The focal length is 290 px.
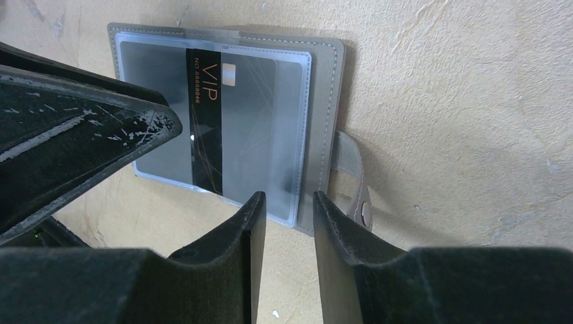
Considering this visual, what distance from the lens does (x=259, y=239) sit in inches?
4.55

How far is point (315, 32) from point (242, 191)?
97mm

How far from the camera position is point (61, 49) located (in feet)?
0.821

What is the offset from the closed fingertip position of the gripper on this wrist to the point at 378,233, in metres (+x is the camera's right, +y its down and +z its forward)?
(0.047, 0.020, 0.004)

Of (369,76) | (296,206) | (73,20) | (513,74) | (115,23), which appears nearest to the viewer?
(513,74)

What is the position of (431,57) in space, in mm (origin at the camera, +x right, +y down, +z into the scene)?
(56, -44, 117)

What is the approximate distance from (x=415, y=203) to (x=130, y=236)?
0.276 m

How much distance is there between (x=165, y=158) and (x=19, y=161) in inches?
3.79

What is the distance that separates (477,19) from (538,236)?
0.292ft

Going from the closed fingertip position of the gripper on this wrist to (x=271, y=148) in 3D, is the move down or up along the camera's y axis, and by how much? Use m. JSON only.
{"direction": "up", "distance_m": 0.025}

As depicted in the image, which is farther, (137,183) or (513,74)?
(137,183)

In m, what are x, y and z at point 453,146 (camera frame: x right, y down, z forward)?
(0.068, -0.009, 0.123)

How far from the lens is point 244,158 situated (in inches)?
6.62

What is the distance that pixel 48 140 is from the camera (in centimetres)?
10.6

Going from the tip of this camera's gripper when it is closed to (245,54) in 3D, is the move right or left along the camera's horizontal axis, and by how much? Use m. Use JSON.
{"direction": "left", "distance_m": 0.022}

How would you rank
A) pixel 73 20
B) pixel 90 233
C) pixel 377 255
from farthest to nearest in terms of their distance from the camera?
1. pixel 90 233
2. pixel 73 20
3. pixel 377 255

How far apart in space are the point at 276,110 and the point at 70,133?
3.42 inches

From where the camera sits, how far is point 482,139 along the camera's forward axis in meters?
0.117

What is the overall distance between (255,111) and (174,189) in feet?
0.383

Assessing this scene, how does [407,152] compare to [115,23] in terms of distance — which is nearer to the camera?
[407,152]

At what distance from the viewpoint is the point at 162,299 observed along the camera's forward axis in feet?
0.129

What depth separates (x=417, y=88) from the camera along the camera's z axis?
0.123 metres

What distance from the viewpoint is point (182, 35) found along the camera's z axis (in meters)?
0.163

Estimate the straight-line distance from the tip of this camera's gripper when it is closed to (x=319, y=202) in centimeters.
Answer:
2.9

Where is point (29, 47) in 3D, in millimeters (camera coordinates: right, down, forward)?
(-252, -115, 278)

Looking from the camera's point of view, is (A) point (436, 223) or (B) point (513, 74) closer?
(B) point (513, 74)

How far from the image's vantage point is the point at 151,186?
24.7 cm
